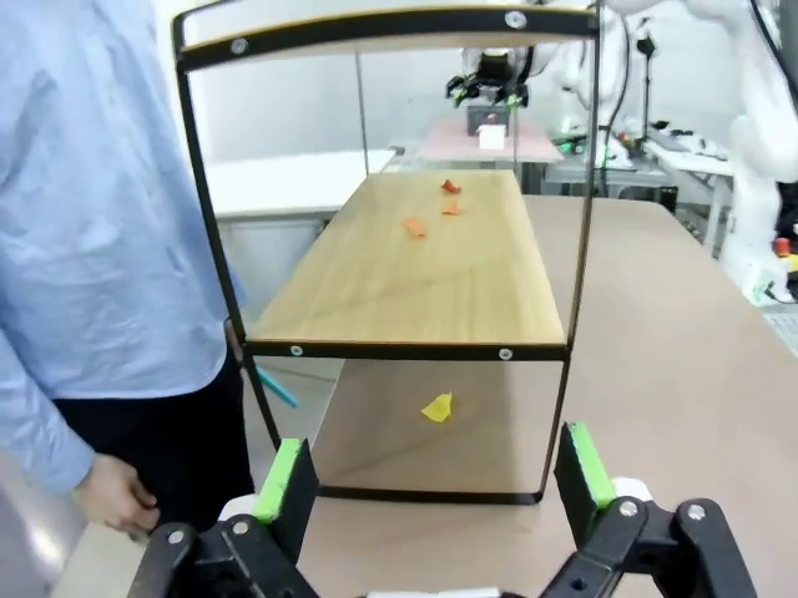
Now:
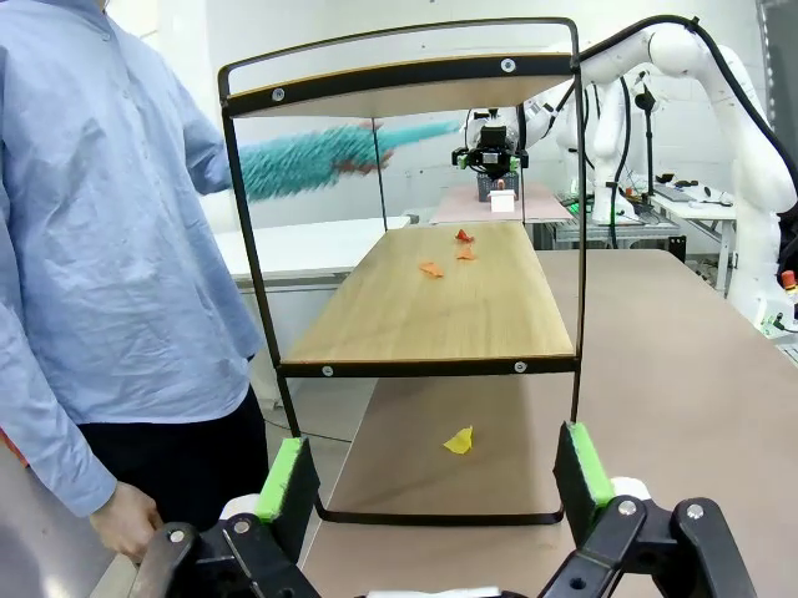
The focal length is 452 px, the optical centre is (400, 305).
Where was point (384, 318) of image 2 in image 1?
[360, 286]
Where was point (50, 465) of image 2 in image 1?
[23, 446]
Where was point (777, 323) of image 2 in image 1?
[768, 291]
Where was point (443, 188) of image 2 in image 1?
[431, 118]
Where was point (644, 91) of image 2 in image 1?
[645, 37]
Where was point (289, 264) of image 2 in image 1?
[268, 203]
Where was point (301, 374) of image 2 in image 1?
[267, 352]
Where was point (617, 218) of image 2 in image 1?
[609, 163]
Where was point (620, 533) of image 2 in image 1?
on the gripper
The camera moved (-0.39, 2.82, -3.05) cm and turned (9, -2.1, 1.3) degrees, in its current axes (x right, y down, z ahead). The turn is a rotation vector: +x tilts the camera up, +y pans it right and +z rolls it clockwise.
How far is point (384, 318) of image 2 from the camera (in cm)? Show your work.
In image 1: (360, 286)
Lens distortion: small
Without the rotation = (360, 286) rotated by (-9, 2.1, -1.3) degrees = (377, 358)
Disparity in y = 358 - 318 = 40 px
Pixels from centre = 358 - 305 = 53 px
Depth = (focal length * move down - pixels from centre * move ahead) / disparity = (452 * 2.82 - 53 * (-3.05)) / 40 = (1274.64 - (-161.65)) / 40 = 1436.29 / 40 = 35.9 cm
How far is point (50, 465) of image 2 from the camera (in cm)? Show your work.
In image 1: (23, 446)
Lens distortion: too large to triangulate
Depth ≈ 30.7 cm
